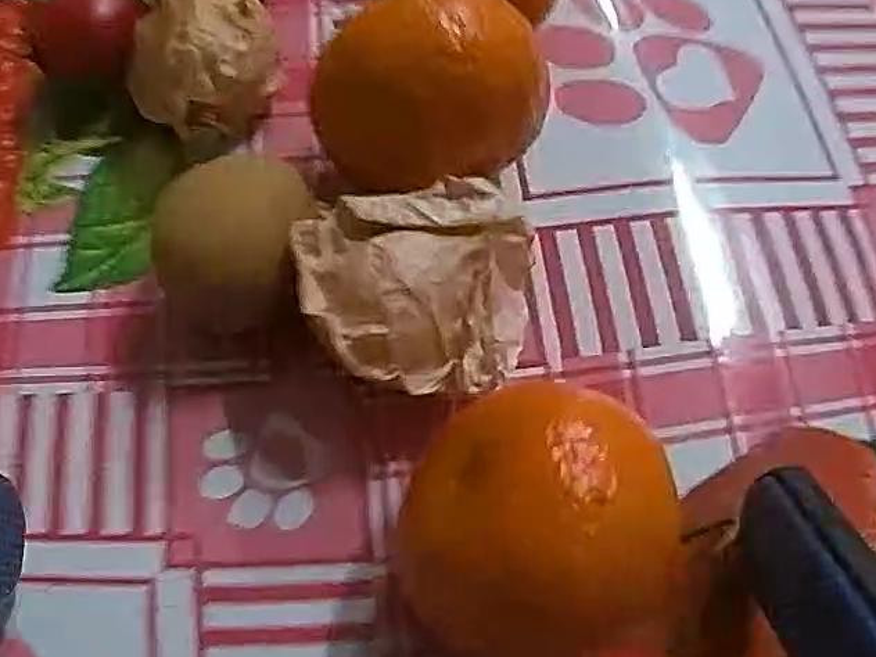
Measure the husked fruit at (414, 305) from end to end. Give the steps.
Physical size ≈ 2.7 cm
Opposite edges: (409, 192), (419, 396)
Size in the image = √((419 - 409)² + (396 - 192)²) = 204 px
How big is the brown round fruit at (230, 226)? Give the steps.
Physical size ≈ 2.7 cm
Opposite edges: (198, 328), (255, 150)
Size in the image = √((255 - 198)² + (328 - 150)²) = 187 px
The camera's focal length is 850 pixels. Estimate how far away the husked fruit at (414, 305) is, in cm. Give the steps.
Distance from the camera = focal length · physical size / size in the image = 850 · 2.7 / 204 = 11.2 cm
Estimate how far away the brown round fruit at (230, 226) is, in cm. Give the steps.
Distance from the camera = focal length · physical size / size in the image = 850 · 2.7 / 187 = 12.3 cm
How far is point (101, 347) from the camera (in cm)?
13.1
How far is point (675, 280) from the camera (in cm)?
13.4
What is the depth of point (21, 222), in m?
0.14
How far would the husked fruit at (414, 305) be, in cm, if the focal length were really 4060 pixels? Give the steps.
Distance from the camera = focal length · physical size / size in the image = 4060 · 2.7 / 204 = 53.7 cm
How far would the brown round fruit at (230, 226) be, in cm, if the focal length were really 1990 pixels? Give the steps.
Distance from the camera = focal length · physical size / size in the image = 1990 · 2.7 / 187 = 28.7 cm
